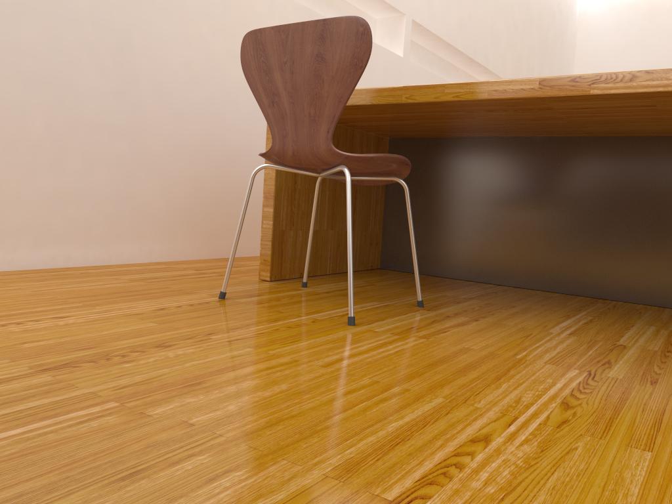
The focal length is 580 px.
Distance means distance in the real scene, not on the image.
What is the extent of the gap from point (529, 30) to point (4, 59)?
514 centimetres

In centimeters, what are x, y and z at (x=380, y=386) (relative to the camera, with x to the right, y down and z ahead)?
(7, 21, 89)

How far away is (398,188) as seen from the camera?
244 centimetres

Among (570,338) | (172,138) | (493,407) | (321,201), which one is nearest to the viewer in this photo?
(493,407)

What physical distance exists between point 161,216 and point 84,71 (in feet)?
1.92

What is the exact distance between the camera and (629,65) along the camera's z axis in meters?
6.90

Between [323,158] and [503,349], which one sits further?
[323,158]

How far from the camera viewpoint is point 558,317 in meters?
1.59

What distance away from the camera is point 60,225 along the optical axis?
190cm

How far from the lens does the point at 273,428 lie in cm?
70

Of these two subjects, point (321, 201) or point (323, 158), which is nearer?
point (323, 158)

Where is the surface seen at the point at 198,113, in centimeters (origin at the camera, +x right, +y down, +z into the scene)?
(-55, -55, 234)

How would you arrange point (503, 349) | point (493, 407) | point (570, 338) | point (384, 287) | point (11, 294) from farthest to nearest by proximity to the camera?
1. point (384, 287)
2. point (11, 294)
3. point (570, 338)
4. point (503, 349)
5. point (493, 407)

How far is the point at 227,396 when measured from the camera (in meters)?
0.80

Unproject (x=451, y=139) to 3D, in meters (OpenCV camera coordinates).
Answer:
(0.46, -0.45, 2.30)

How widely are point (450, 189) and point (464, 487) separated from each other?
71.8 inches

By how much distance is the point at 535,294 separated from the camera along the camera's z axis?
6.66 ft

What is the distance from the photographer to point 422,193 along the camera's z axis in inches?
93.7

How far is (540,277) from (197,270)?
1.25m

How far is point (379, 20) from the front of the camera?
12.3 feet

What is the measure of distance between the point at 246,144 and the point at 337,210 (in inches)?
25.4

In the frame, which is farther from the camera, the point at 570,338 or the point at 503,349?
the point at 570,338

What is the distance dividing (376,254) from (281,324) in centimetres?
124
